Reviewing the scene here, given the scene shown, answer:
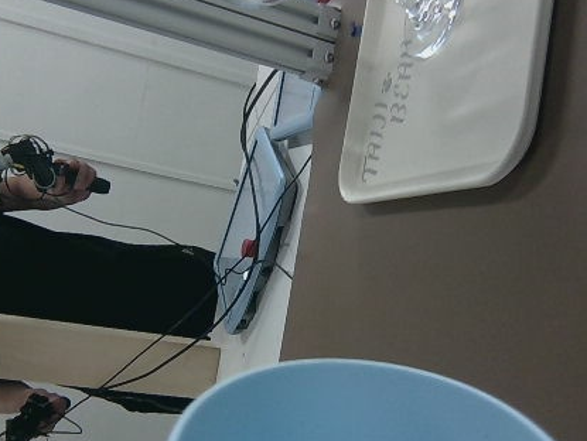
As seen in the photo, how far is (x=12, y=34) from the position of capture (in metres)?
2.332

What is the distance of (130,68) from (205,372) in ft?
5.245

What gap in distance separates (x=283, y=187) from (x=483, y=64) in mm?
581

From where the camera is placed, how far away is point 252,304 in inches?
40.53

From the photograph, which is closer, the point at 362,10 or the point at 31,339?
the point at 362,10

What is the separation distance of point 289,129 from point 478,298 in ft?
2.146

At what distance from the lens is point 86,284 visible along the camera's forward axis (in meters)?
1.489

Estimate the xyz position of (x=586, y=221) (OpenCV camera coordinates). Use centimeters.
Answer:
(12.9, 0.0, 28.8)

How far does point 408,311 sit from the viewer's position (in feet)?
1.357

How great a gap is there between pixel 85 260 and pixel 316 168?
104.6cm

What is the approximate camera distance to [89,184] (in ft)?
4.510

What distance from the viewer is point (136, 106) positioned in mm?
2468

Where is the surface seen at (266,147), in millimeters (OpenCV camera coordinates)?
(-43, -117, 1058)

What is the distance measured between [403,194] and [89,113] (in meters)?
2.180

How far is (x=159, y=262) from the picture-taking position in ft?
5.130

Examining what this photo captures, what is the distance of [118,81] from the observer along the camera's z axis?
2449 mm

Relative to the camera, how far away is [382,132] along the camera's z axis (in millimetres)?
493

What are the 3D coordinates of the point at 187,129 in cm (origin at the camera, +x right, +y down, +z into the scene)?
(-40.7, -35.0, 252.9)

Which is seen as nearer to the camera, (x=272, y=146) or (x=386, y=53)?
(x=386, y=53)

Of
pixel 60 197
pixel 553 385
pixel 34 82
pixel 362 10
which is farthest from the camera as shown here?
pixel 34 82

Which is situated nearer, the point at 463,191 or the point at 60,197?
the point at 463,191

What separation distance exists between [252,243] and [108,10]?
49.0 centimetres

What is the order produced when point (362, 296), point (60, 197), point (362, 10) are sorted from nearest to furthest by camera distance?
1. point (362, 296)
2. point (362, 10)
3. point (60, 197)
